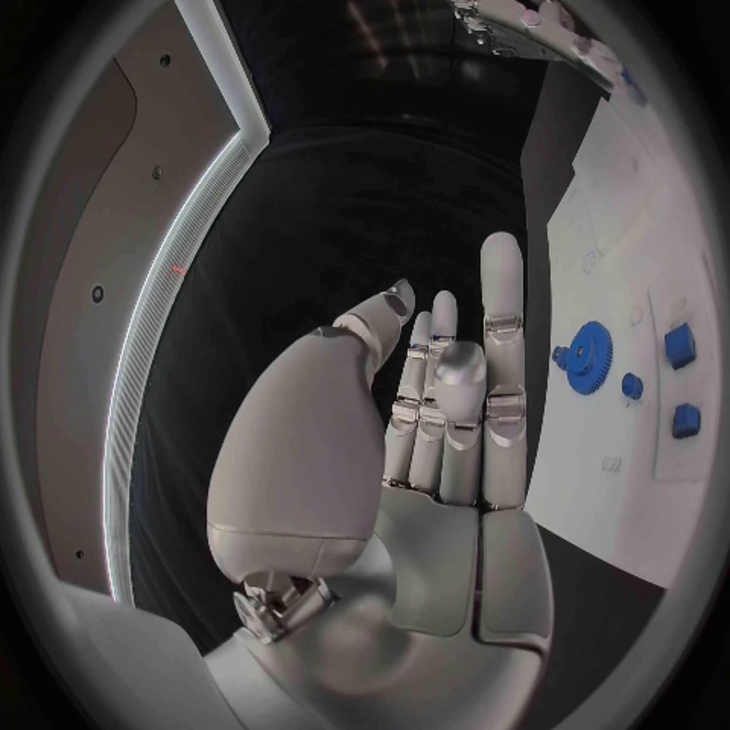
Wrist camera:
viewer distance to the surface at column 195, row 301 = 85.7cm
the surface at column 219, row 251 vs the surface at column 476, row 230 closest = the surface at column 476, row 230
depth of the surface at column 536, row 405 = 24.3cm
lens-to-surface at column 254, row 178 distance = 101.8cm
